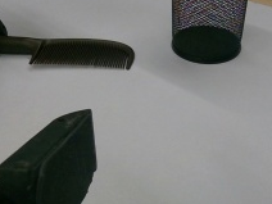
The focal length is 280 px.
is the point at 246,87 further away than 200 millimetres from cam Yes.
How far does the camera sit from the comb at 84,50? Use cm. Around 32.9 centimetres.
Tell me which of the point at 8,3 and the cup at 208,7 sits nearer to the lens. The cup at 208,7, I think.
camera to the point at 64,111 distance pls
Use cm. Somewhere near 26.0 centimetres.
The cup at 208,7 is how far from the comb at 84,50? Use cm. My estimate is 14.8 centimetres.
